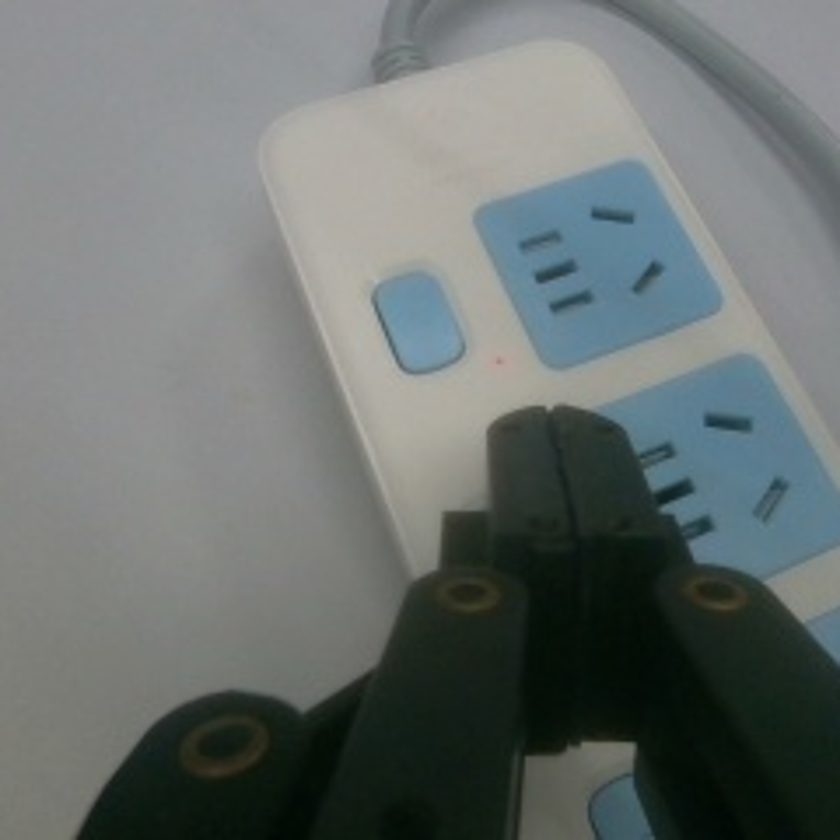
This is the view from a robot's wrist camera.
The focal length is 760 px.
> distance the power strip located at x=516, y=278 and the blue switch located at x=414, y=306
around 18 mm
> For a two-finger grasp, how wide is the blue switch located at x=414, y=306?
around 11 mm
> Camera-to-blue switch located at x=414, y=306 range?
around 126 mm
